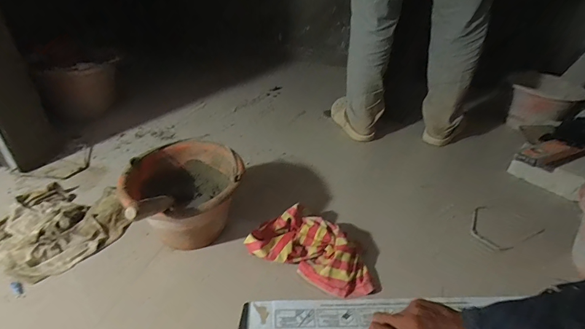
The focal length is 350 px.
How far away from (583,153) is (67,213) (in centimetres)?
136.0

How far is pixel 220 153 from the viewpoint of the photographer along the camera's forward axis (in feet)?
2.653

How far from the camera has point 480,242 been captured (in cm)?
80.8

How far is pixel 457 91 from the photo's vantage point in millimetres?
1090

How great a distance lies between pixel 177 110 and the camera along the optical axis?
126.0 cm

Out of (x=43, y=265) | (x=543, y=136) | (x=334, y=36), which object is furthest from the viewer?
(x=334, y=36)

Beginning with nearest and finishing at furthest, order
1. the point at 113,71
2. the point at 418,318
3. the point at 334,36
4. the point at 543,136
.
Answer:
the point at 418,318
the point at 543,136
the point at 113,71
the point at 334,36

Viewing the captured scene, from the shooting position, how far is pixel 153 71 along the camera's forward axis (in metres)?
1.177

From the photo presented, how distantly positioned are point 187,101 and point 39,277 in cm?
72.9

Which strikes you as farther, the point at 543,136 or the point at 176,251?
the point at 543,136

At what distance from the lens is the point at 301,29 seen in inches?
61.68

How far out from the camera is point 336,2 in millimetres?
1385

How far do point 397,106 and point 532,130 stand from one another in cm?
48.6

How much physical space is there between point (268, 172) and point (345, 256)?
0.352 m

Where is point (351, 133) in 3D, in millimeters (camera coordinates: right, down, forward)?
(193, -102, 1145)

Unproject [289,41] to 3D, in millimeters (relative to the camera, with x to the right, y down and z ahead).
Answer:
(-13, -576, 1631)

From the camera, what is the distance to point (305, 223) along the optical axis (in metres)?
0.765

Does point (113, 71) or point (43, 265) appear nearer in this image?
point (43, 265)

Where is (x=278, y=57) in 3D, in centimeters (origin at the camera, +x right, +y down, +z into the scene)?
(-7.0, -52.1, 169.7)

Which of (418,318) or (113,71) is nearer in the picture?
(418,318)

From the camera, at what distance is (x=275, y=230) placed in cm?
76.0

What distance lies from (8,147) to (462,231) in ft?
3.777

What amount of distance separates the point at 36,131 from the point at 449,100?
1202mm
